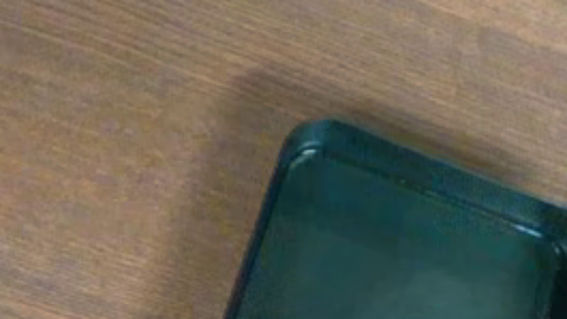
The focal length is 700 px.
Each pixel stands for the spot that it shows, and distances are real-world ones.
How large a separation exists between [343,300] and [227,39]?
168 millimetres

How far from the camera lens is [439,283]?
15.49 inches

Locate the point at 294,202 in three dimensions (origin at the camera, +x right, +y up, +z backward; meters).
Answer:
(0.006, -0.025, -0.394)

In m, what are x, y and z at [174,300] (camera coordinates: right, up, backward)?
(-0.059, -0.077, -0.373)

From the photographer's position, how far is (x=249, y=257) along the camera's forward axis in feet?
1.184

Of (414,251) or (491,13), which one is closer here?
(414,251)

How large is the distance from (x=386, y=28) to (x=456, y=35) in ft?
0.152

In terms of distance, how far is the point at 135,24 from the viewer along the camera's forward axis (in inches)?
16.38

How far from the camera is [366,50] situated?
1.421 feet

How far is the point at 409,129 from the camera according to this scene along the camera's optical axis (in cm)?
42.3

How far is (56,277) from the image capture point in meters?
0.368

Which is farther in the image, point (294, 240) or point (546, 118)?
point (546, 118)

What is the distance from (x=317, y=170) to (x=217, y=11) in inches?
4.50

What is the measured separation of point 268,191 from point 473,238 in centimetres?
12.8

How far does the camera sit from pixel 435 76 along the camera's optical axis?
43.5 cm

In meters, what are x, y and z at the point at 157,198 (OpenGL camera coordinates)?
(-0.070, -0.022, -0.388)

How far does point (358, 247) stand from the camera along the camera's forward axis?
39.3 cm

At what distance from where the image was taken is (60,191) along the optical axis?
1.252 ft

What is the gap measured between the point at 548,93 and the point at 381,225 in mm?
146

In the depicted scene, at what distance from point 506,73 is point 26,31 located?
0.955 feet
